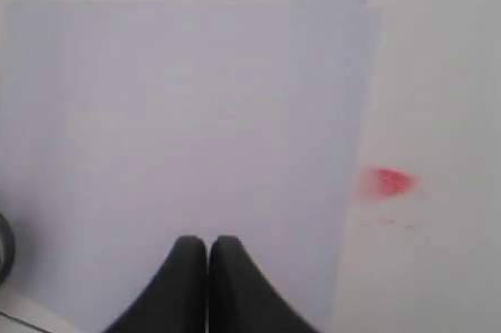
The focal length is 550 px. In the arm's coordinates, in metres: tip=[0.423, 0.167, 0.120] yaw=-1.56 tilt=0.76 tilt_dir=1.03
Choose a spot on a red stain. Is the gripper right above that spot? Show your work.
Red stain: pixel (386, 182)
Spot straight below the gripper: (404, 240)
Error right in the picture ≈ -0.008 m
Error up in the picture ≈ 0.024 m
Picture right, in the arm's axes = (cos(yaw), sin(yaw)) = (cos(-1.56), sin(-1.56)) = (0.011, -1.000)
Picture up, in the arm's axes = (-sin(yaw), cos(yaw)) = (1.000, 0.011)
Move = error right × picture right + error up × picture up = -0.008 × (0.011, -1.000) + 0.024 × (1.000, 0.011) = (0.024, 0.008) m
Goal = tip + move = (0.423, 0.167) + (0.024, 0.008) = (0.447, 0.175) m
Length of the move = √(0.024² + 0.008²) = 0.025 m
Lined up (within 0.02 m)? 0.025 ≥ 0.02, so no
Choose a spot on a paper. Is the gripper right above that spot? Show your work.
Paper: pixel (176, 118)
Spot straight below the gripper: (404, 240)
Error right in the picture ≈ -0.126 m
Error up in the picture ≈ 0.054 m
Picture right, in the arm's axes = (cos(yaw), sin(yaw)) = (cos(-1.56), sin(-1.56)) = (0.011, -1.000)
Picture up, in the arm's axes = (-sin(yaw), cos(yaw)) = (1.000, 0.011)
Move = error right × picture right + error up × picture up = -0.126 × (0.011, -1.000) + 0.054 × (1.000, 0.011) = (0.053, 0.127) m
Goal = tip + move = (0.423, 0.167) + (0.053, 0.127) = (0.476, 0.294) m
Length of the move = √(0.053² + 0.127²) = 0.138 m
Lined up (within 0.02 m)? 0.138 ≥ 0.02, so no
